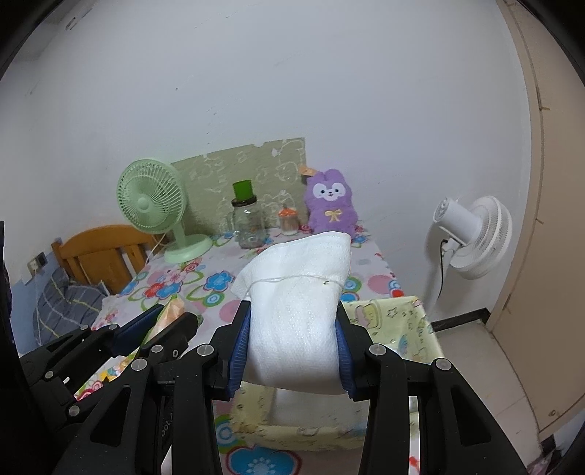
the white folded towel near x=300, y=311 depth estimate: 0.102 m.
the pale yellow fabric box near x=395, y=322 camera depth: 0.253 m.
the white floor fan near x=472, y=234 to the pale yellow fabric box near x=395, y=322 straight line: 0.523 m.
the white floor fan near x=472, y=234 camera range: 0.525 m.
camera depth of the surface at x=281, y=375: 0.093 m.
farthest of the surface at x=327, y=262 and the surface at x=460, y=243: The surface at x=460, y=243.
